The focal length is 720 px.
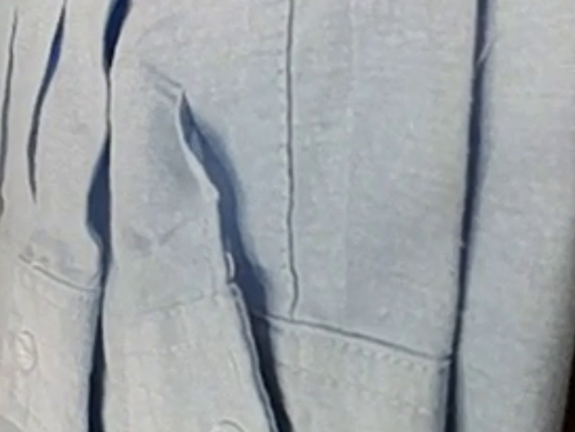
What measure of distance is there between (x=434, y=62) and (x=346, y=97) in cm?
1.7

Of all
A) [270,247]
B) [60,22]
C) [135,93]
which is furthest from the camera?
[60,22]

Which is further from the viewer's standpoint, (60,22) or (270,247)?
(60,22)

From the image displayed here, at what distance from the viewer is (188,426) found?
14.3cm

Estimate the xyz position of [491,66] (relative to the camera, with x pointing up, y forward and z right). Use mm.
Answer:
(20, 90, 26)

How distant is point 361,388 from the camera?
0.106 meters

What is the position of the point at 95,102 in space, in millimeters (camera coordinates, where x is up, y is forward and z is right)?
(30, 185, -51)

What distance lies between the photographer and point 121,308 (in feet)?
0.609

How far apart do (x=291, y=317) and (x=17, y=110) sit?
17.1cm

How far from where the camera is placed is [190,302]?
0.452 ft

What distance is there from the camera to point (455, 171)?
0.093 meters

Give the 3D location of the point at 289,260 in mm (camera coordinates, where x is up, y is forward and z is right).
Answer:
(-7, 118, 0)

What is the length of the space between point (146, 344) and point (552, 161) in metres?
0.103

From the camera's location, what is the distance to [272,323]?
0.122 meters

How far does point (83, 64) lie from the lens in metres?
0.192

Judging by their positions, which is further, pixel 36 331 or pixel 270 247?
pixel 36 331

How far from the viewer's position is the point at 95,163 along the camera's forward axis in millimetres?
184

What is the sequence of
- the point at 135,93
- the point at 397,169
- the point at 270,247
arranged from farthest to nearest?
the point at 135,93 > the point at 270,247 > the point at 397,169

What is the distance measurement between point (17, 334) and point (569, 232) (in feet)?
0.633

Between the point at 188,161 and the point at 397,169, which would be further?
the point at 188,161

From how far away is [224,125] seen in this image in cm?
13.1

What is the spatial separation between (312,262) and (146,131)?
61 millimetres

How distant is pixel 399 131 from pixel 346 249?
2.0cm
